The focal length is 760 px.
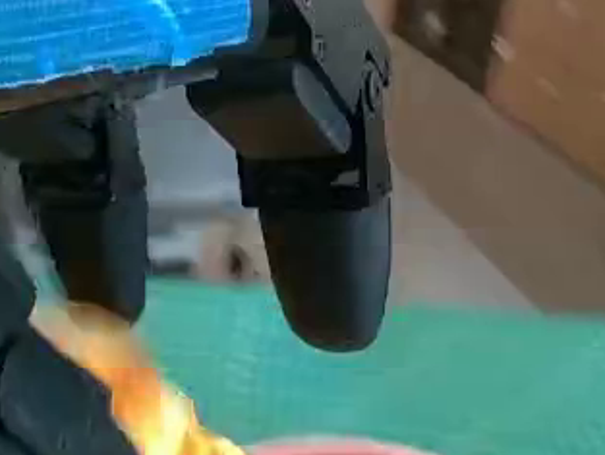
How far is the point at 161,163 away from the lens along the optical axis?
104.0 centimetres

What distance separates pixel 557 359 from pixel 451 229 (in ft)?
5.453

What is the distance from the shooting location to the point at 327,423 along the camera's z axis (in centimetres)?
42.8

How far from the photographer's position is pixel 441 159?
2.546 m

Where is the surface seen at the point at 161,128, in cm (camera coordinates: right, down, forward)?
(-19.2, -13.4, 101.5)

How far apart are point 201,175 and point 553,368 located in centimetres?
67.4

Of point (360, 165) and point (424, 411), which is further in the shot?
point (424, 411)

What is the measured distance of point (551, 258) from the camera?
205.9cm

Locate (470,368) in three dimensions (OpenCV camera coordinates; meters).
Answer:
(0.103, 0.087, 0.483)

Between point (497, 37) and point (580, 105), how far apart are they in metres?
0.518

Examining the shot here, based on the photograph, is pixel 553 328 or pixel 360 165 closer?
pixel 360 165

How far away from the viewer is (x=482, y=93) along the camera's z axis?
3.053m

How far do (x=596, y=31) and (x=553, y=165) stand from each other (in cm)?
47.6

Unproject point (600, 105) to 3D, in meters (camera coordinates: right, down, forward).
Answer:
(0.888, -0.366, 2.308)

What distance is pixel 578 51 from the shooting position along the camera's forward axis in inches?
93.20

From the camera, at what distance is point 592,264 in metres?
2.051

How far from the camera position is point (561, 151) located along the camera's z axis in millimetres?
2492

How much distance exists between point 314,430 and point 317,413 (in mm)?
13

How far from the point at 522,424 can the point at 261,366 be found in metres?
0.153

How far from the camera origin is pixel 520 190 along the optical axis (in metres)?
2.394
